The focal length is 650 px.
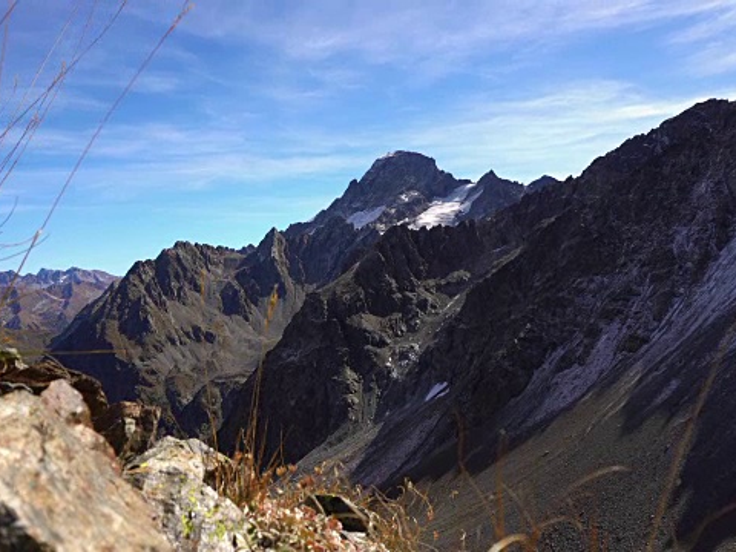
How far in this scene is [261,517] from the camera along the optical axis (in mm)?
4885

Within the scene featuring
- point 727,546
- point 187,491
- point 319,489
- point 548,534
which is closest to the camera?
point 187,491

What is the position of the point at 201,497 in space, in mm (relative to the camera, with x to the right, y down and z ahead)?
(-1161, 1542, 4434)

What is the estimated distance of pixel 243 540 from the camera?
14.5ft

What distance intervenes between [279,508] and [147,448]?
154 centimetres

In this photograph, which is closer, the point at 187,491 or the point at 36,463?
the point at 36,463

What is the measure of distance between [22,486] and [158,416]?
12.0 feet

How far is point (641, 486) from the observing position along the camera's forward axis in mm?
70753

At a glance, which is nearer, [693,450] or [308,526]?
[308,526]

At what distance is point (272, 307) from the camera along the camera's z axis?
3.90 meters

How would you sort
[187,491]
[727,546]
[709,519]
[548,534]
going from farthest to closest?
[548,534], [727,546], [187,491], [709,519]

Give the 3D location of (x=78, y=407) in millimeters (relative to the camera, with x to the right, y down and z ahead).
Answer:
(-1933, 876, 4199)

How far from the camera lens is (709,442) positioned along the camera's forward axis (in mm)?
72357

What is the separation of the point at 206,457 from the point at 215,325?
1165mm

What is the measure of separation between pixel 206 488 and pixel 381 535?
1.77m

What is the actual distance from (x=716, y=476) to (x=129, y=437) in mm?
73642

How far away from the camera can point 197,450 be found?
19.1 feet

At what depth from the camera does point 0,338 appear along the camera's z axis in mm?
5611

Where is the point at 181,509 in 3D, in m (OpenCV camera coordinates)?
(-1.23, 1.54, 4.19)

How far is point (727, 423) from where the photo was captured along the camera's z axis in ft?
240

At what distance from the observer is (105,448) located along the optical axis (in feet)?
13.5

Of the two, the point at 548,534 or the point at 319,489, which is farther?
the point at 548,534

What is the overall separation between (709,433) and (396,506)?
78.9 metres
